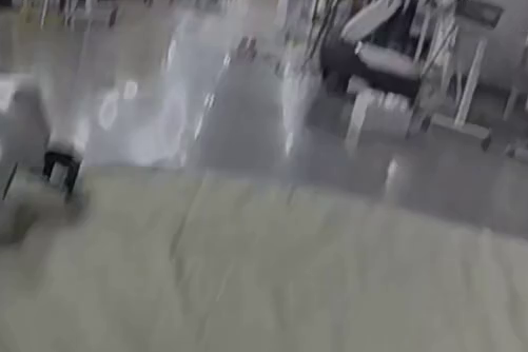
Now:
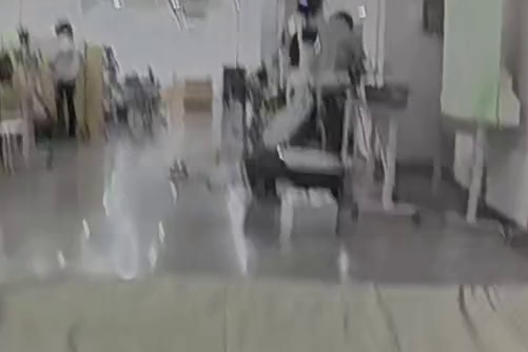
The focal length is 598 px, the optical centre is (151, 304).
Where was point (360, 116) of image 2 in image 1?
[442, 25]
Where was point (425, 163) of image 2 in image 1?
[501, 88]
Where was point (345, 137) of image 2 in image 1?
[420, 42]
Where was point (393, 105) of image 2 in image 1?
[482, 24]
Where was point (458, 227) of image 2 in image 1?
[525, 160]
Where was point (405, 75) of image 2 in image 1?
out of view
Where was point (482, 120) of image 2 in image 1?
out of view
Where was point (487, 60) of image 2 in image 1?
out of view
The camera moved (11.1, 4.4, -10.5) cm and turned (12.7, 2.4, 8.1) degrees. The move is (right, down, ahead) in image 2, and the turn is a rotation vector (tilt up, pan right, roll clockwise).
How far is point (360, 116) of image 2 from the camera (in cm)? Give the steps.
Match in image 1: (442, 25)
Lens distortion: too large to triangulate
Depth ~ 431.1 cm
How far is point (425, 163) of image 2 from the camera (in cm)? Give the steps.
Match in image 1: (501, 88)
Lens distortion: too large to triangulate
Depth ~ 502.5 cm
